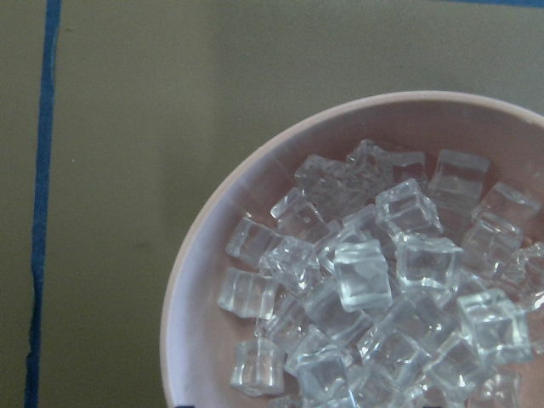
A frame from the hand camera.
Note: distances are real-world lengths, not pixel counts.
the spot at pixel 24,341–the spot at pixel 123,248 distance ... 9.7cm
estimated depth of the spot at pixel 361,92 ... 24.1cm
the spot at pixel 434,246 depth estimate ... 18.2cm
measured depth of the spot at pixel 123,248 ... 25.9cm
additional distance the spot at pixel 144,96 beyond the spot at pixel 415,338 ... 6.6cm
